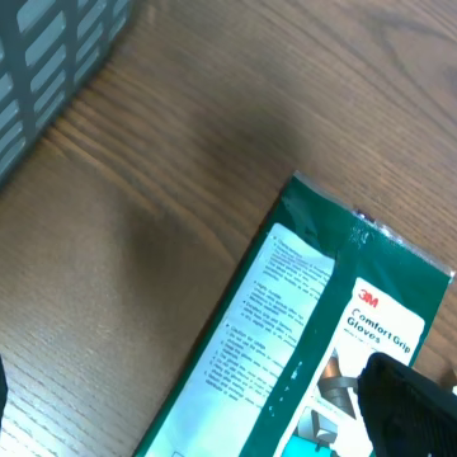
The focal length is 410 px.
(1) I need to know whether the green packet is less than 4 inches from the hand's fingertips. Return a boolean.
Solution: false
